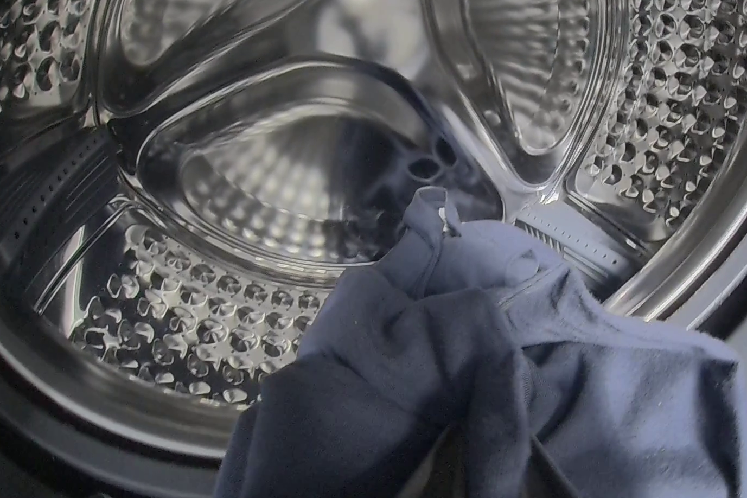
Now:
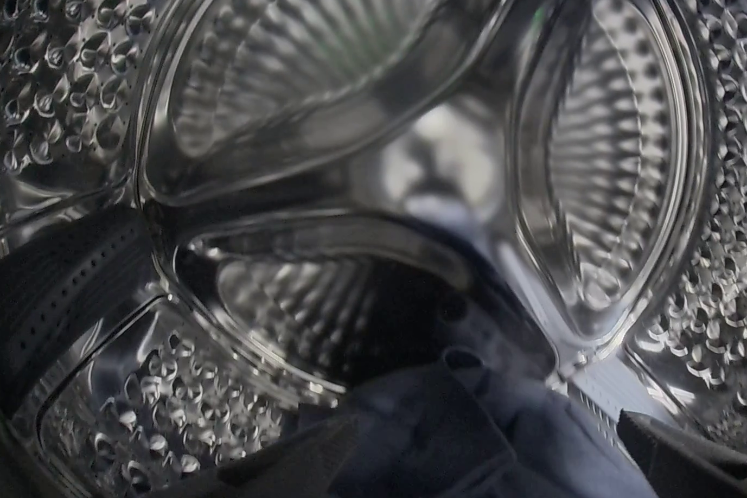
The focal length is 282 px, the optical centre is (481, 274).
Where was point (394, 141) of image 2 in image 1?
[323, 5]
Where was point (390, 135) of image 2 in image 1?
out of view
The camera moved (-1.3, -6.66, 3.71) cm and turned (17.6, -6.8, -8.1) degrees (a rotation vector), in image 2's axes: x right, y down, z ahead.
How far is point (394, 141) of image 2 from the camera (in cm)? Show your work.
Match in image 1: (323, 5)
Lens distortion: too large to triangulate
Estimated depth: about 16.0 cm
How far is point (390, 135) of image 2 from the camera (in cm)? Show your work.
Match in image 1: out of view, so can't triangulate
Estimated depth: about 15.7 cm
